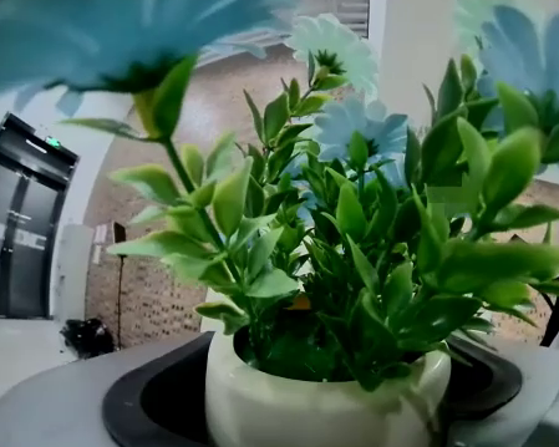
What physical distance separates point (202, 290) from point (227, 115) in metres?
2.30

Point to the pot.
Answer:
[318,428]

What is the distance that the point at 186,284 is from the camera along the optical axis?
1916 millimetres

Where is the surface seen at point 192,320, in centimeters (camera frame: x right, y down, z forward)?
(-92.6, 95.8, 177.1)

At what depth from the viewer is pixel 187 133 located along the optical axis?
2712 millimetres

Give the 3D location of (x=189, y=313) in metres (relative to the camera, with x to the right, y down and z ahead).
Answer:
(-0.956, 0.892, 1.806)

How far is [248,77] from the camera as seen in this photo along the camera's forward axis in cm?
278.9

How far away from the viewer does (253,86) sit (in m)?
2.65

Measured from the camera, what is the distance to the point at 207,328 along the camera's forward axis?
1479 mm

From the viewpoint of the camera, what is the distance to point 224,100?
8.934ft

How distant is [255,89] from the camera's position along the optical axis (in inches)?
102.52

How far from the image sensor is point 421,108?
1035mm
